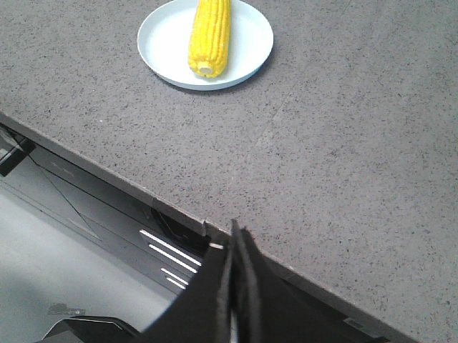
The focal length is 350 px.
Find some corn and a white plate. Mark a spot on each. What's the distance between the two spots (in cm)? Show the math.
Corn: pixel (209, 43), depth: about 43.4 cm
White plate: pixel (164, 32), depth: about 50.7 cm
Difference in the image plane: about 7.8 cm
Depth difference = 50.7 - 43.4 = 7.3 cm
Distance = sqrt(difference in the image plane^2 + depth difference^2) = sqrt(7.8^2 + 7.3^2) = 10.7 cm
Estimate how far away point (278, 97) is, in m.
0.450
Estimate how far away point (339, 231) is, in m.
0.355
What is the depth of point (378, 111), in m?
0.439
